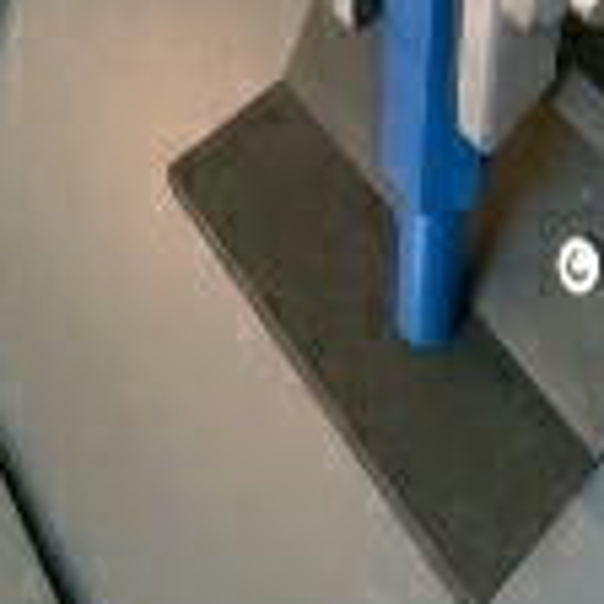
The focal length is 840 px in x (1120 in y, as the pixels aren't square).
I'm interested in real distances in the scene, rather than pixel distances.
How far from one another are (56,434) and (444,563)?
19.7 cm

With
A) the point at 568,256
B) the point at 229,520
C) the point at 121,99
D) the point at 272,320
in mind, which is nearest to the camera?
the point at 568,256

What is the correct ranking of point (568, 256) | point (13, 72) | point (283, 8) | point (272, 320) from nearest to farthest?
point (568, 256) < point (272, 320) < point (283, 8) < point (13, 72)

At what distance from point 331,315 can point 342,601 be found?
0.075 metres

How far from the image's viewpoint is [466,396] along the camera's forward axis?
20.0 centimetres

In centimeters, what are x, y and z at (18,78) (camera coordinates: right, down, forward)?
(-11.1, -6.7, 34.1)

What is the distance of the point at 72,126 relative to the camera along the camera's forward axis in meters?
0.322

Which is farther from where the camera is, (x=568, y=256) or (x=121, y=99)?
(x=121, y=99)

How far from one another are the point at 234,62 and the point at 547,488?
14.1 centimetres

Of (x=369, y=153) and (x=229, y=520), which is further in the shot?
(x=229, y=520)

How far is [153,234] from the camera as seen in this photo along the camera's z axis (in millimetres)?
296

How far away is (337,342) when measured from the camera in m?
0.207

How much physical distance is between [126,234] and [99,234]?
0.050ft

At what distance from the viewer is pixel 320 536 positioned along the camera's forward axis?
25.5 cm

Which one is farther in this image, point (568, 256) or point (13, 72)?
point (13, 72)

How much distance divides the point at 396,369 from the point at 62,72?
182 mm

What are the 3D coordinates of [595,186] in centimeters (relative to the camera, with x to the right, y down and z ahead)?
(6.8, -2.0, 18.7)

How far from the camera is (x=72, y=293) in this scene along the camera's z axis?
0.326m

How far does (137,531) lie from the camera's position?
30.9 cm

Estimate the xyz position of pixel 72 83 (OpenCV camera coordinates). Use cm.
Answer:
(-8.5, -6.1, 32.0)

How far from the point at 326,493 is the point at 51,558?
14.0 cm

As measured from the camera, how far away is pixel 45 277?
0.337 m

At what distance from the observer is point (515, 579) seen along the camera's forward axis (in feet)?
0.704
